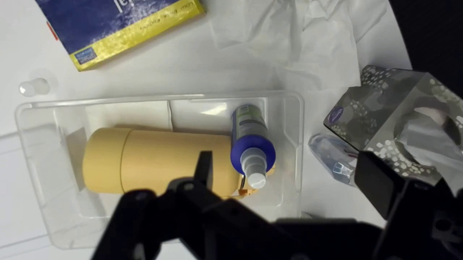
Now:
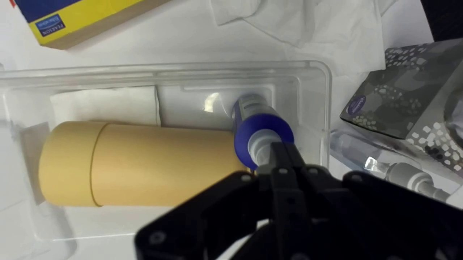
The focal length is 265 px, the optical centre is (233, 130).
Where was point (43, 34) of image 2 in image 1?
[80, 63]
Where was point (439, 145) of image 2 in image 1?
[390, 157]
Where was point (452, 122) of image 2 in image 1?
[399, 140]
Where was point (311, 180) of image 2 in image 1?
on the gripper
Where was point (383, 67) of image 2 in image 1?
[359, 84]
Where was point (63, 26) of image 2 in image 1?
[95, 56]
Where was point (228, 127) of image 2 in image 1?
[229, 130]
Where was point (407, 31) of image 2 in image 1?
[385, 50]
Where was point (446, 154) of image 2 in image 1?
[395, 163]
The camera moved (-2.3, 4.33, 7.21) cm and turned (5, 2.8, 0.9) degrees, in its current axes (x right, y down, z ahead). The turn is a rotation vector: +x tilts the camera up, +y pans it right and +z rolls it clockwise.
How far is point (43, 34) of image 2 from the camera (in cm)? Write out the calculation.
In image 1: (80, 63)
Lens distortion: small
Without the rotation = (80, 63) rotated by (-5, -2.8, -0.9) degrees = (64, 88)
Parallax in y = 88 − 34 = 54 px
Pixels from centre = 88 − 130 = -42 px
Depth = (focal length × move down − pixels from centre × move ahead) ÷ parallax = (265 × 4.33 − (-42) × 7.21) ÷ 54 = (1147.45 − (-302.82)) ÷ 54 = 1450.27 ÷ 54 = 26.9 cm
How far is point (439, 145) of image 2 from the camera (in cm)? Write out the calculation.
In image 1: (390, 157)
Lens distortion: small
Without the rotation = (390, 157) rotated by (-5, -2.8, -0.9) degrees = (375, 177)
Parallax in x = 375 − 439 = -64 px
Pixels from centre = 375 − 233 = 142 px
Depth = (focal length × move right − pixels from centre × move ahead) ÷ parallax = (265 × (-2.3) − 142 × 7.21) ÷ (-64) = (-609.5 − 1023.82) ÷ (-64) = -1633.32 ÷ (-64) = 25.5 cm
